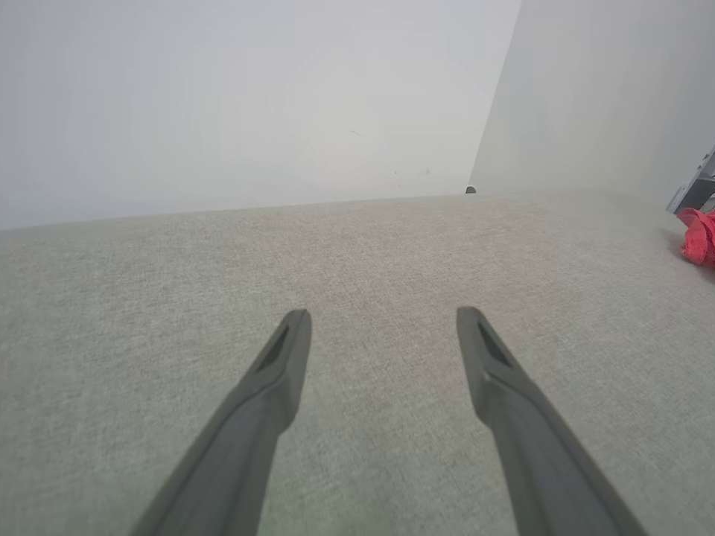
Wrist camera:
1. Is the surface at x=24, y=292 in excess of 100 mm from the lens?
yes
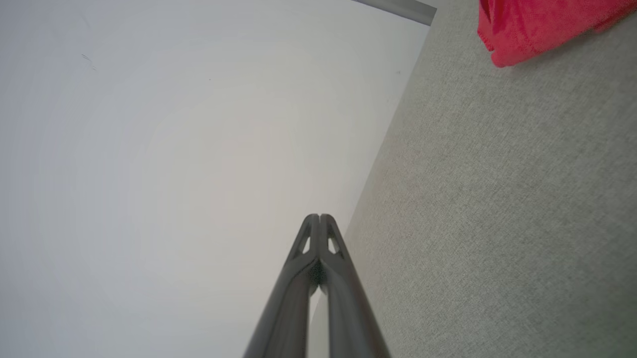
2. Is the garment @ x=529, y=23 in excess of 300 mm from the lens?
no
